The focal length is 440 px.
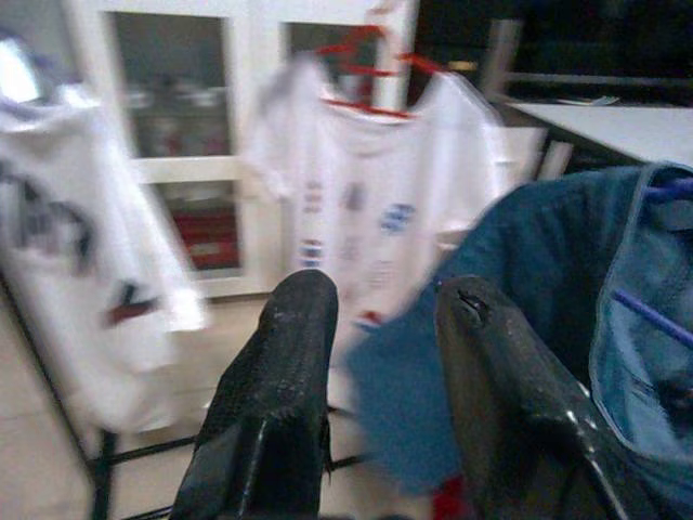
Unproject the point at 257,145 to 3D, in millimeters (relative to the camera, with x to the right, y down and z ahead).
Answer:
(-151, -188, 705)

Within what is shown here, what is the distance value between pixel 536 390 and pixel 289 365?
36mm

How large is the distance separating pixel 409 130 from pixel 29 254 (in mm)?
502

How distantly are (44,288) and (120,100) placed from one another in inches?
22.76

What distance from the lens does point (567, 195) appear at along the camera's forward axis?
28.8 cm

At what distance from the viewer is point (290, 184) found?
27.58 inches

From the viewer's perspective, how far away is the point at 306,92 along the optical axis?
2.065 feet

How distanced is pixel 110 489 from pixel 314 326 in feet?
3.273

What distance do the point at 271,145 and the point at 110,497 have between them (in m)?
0.731

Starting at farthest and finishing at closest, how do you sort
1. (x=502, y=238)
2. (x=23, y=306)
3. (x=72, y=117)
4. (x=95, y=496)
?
1. (x=95, y=496)
2. (x=23, y=306)
3. (x=72, y=117)
4. (x=502, y=238)

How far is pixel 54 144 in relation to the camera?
0.440 metres

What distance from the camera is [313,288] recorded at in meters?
0.087

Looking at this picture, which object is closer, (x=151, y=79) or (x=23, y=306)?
(x=23, y=306)

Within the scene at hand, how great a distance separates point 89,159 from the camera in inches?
17.34

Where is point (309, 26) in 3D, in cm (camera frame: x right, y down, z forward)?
(-9.4, -52.8, 97.6)

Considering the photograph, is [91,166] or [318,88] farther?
[318,88]

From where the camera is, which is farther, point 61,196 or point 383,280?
point 383,280

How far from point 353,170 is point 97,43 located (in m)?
0.648

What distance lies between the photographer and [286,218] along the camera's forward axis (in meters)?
0.746

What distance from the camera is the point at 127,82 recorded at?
37.99 inches

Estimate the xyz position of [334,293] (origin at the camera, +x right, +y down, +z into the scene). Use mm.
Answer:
(-4, 7, 95)

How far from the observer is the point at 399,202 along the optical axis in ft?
2.116

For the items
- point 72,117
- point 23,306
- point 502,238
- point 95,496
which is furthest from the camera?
point 95,496
